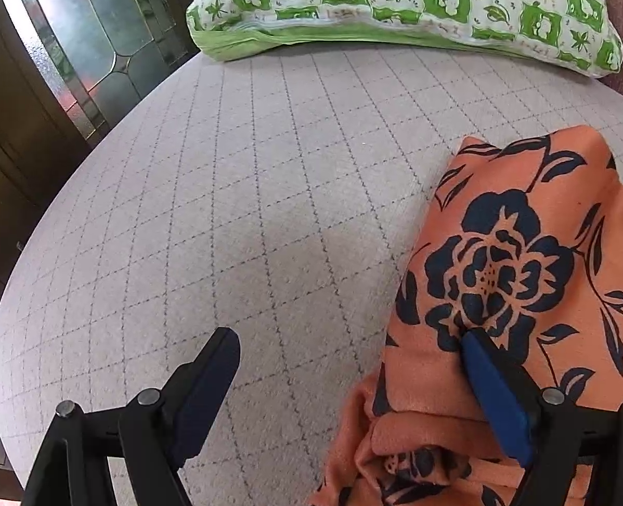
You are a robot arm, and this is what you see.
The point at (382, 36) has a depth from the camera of 11 in.
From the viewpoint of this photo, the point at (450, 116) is 9 in away.
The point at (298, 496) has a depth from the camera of 5 in.
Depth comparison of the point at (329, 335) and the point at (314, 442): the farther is the point at (329, 335).
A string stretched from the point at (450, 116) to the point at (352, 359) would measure 8 in.
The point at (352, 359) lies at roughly 6 in from the camera.
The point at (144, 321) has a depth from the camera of 7 in.
